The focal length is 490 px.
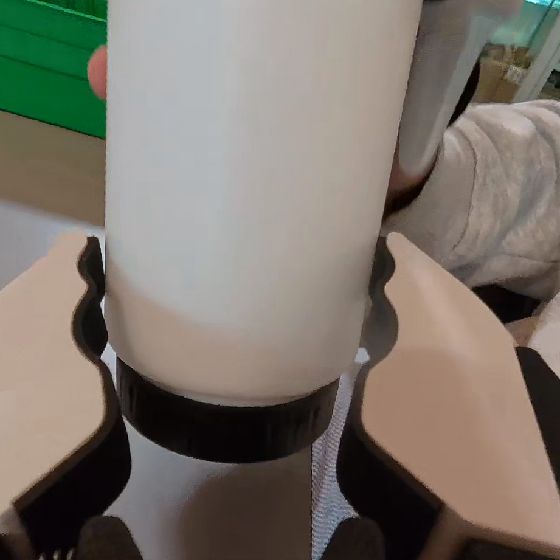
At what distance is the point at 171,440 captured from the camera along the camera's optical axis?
12.3cm

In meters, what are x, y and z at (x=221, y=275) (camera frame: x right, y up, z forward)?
(-0.013, 0.001, 0.103)

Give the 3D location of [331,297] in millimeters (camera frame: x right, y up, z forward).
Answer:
(11, -4, 115)

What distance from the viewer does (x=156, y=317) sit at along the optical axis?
0.360 ft

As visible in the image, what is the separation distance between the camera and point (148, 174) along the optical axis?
9.9 cm

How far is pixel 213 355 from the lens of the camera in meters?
0.111

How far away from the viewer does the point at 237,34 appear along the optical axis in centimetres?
8.7

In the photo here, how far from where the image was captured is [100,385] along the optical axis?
3.06 inches

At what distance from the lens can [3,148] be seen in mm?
371

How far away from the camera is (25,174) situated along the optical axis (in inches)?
13.78

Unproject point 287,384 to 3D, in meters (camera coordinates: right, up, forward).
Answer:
(0.001, -0.025, 0.118)

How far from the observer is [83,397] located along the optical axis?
7.6cm
